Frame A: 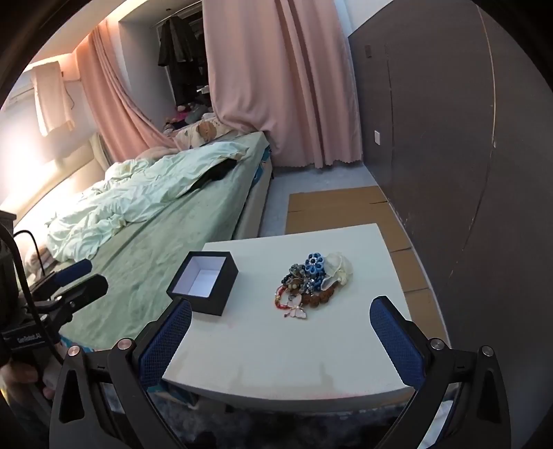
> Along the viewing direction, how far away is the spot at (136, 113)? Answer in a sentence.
Measured from the camera, the spot at (136, 113) is 1.44 metres away.
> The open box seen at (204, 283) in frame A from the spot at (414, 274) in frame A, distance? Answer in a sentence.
The distance of the open box seen at (204, 283) in frame A from the spot at (414, 274) in frame A is about 0.85 metres.
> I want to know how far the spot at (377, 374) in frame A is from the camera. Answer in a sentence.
The camera's distance to the spot at (377, 374) in frame A comes out to 0.23 metres.
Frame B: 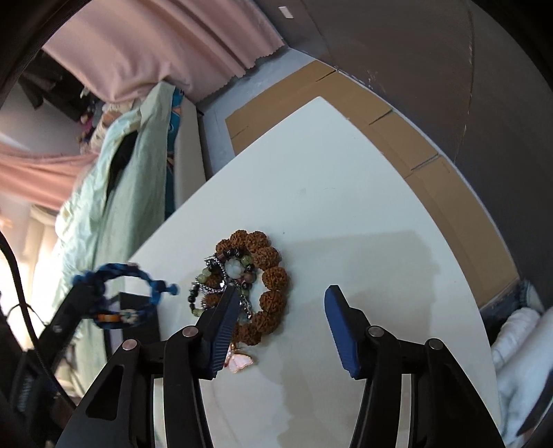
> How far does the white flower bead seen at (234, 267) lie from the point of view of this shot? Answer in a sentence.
The estimated depth of the white flower bead seen at (234, 267) from the camera is 0.17 metres.
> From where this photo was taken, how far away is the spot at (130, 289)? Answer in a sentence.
The range from the camera to the spot at (130, 289) is 0.30 metres.
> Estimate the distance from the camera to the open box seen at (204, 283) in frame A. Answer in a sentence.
The camera's distance to the open box seen at (204, 283) in frame A comes out to 0.44 metres.
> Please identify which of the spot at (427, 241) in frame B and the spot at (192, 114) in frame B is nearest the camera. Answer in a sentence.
Measured from the camera, the closer of the spot at (427, 241) in frame B and the spot at (192, 114) in frame B is the spot at (427, 241) in frame B.
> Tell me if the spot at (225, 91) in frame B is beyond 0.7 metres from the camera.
yep
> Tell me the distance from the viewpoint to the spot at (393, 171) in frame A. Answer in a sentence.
Seen from the camera, the spot at (393, 171) in frame A lies at a depth of 1.09 metres.
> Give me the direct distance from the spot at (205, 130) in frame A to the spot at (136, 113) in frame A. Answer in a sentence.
In the real scene, the spot at (205, 130) in frame A and the spot at (136, 113) in frame A are separated by 0.78 metres, point to point.
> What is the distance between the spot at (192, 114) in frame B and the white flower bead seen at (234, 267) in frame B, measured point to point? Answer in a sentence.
The straight-line distance between the spot at (192, 114) in frame B and the white flower bead seen at (234, 267) in frame B is 1.34 metres.
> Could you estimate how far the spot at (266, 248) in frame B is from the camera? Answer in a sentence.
Seen from the camera, the spot at (266, 248) in frame B lies at a depth of 0.17 metres.
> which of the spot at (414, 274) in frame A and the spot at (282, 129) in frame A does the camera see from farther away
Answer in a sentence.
Between the spot at (414, 274) in frame A and the spot at (282, 129) in frame A, the greater distance from the camera belongs to the spot at (282, 129) in frame A.
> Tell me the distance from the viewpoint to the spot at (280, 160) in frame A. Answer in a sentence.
The camera sees the spot at (280, 160) in frame A at a depth of 1.77 metres.
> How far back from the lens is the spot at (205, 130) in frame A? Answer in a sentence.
Measured from the camera, the spot at (205, 130) in frame A is 1.70 metres away.
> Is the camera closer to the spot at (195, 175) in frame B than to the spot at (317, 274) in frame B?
nope
